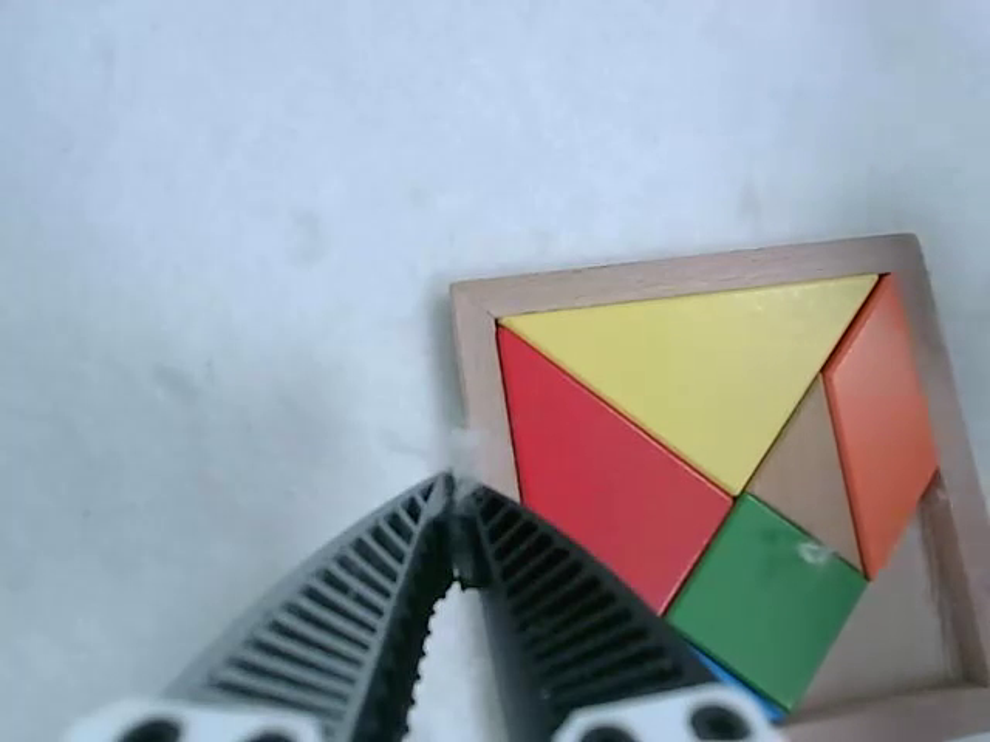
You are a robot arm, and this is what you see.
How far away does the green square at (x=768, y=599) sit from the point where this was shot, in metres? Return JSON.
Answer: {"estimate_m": 0.154}
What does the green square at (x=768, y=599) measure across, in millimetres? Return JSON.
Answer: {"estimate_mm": 34}
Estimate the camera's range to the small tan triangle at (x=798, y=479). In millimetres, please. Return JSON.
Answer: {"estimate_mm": 158}
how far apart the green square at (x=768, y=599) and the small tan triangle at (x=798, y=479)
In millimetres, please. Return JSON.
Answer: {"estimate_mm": 27}
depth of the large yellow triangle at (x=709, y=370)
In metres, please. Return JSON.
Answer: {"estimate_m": 0.160}
